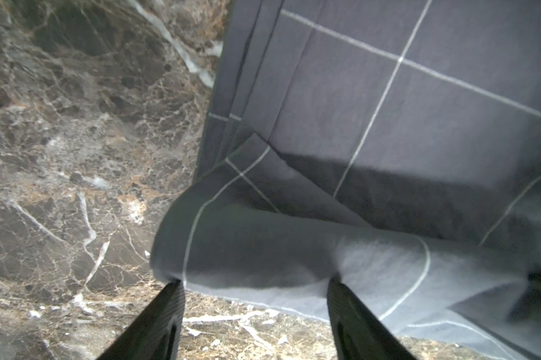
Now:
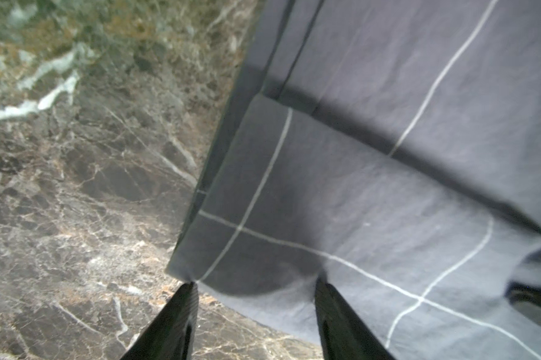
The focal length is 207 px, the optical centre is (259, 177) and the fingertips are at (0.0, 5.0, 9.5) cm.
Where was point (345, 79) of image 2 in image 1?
out of view
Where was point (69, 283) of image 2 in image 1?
[27, 174]
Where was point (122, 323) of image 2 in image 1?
[90, 228]
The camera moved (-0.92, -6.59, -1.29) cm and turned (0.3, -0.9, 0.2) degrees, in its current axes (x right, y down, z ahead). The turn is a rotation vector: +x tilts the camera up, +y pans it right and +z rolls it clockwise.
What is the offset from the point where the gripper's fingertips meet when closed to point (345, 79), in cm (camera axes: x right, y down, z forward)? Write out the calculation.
In image 1: out of view, so can't triangulate
Depth ≈ 7.8 cm
Right of the camera ≈ 3.2 cm
Down from the camera ≈ -3.5 cm
From the fingertips = (right, down, depth) - fingertips = (3.2, -3.5, 7.8) - (0.0, 5.0, 9.5) = (3.2, -8.5, -1.7) cm
Would closing now pinch that exact spot? no
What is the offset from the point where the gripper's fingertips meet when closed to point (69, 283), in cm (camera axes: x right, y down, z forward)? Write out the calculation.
In image 1: (27, 174)
Lens distortion: small
Corrected for the turn = (27, 174) rotated by (-0.3, 0.9, -0.2) degrees = (34, 176)
Shift in y = 176 - 283 = -107 px
Pixels from centre = 176 - 177 = -1 px
Depth = (focal length × move down - pixels from centre × move ahead) / shift = (207 × (-6.59) - (-1) × (-1.29)) / (-107) = (-1364.13 - 1.29) / (-107) = -1365.42 / (-107) = 12.8 cm
Right of the camera ≈ -11.8 cm
Down from the camera ≈ 6.2 cm
From the fingertips = (right, down, depth) - fingertips = (-11.8, 6.2, 12.8) - (0.0, 5.0, 9.5) = (-11.8, 1.2, 3.3) cm
Would closing now pinch that exact spot? no
